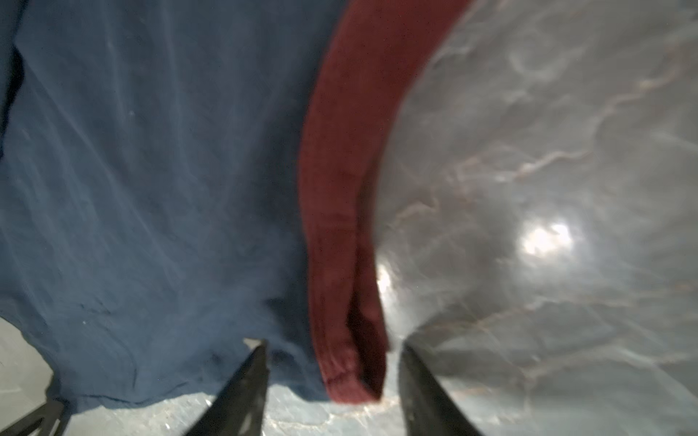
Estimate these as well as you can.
From the hand camera's perspective, the cloth @ x=158, y=168 is offset from the gripper centerline by 2.3 inches up.
The cloth @ x=158, y=168 lies ahead of the gripper tips, along the gripper axis, by 1.4 inches.
The lateral move that lines the hand up with the cloth @ x=158, y=168 is 2.7 inches to the left.
